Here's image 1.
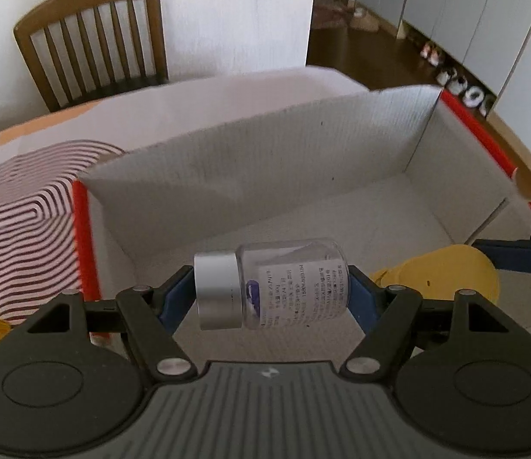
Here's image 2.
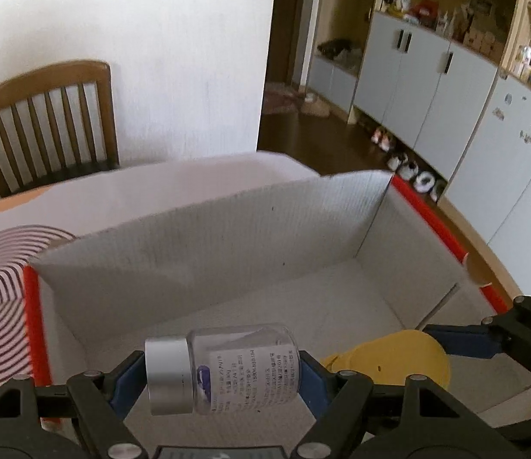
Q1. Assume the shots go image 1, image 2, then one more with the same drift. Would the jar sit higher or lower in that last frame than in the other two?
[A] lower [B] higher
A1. A

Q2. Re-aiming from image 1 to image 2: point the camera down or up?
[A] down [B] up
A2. B

